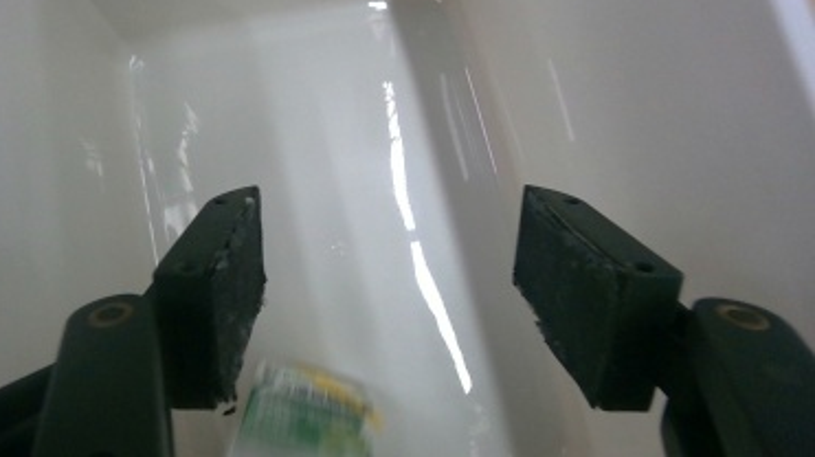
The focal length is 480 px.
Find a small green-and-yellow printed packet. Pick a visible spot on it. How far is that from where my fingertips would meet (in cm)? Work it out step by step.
Where the fingertips would meet: pixel (386, 220), depth ≈ 11.2 cm
Small green-and-yellow printed packet: pixel (308, 414), depth ≈ 19.4 cm
Ahead = object depth - fingertip depth = 19.4 - 11.2 = 8.2 cm
Right of the fingertips ≈ -2.5 cm
Down from the fingertips ≈ 8.4 cm
Total distance = √(ahead² + right² + down²) = √(8.2² + (-2.5)² + 8.4²) = 12.0 cm
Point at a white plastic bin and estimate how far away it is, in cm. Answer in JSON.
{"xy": [16, 150], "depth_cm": 14.2}
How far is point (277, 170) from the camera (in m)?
0.21
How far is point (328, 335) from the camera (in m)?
0.20
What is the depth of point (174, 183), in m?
0.21
